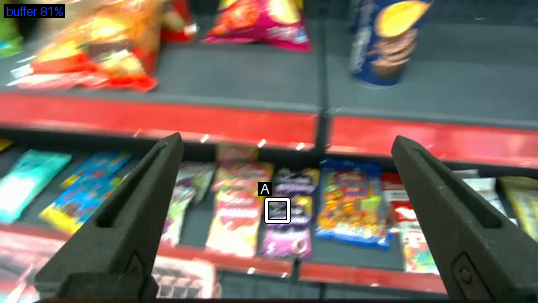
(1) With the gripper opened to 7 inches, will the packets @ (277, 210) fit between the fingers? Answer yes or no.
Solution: yes
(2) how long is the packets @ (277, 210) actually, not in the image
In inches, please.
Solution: approximately 9.0 inches
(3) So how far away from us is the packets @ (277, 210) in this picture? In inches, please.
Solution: approximately 27.0 inches
